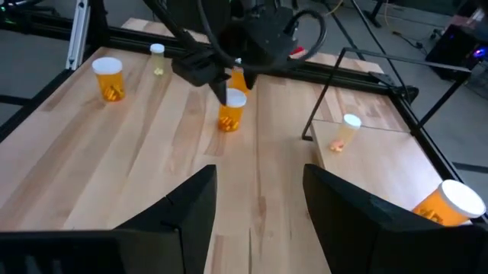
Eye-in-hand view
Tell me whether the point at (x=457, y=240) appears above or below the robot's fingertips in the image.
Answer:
Below
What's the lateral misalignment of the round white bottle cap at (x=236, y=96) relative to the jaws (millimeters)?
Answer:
Left by 22 millimeters
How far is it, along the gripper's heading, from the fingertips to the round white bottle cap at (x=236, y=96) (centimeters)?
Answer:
31.7 centimeters
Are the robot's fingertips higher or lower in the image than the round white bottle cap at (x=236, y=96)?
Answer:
Lower
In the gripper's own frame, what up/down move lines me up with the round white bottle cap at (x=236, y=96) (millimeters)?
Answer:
Down by 30 millimeters
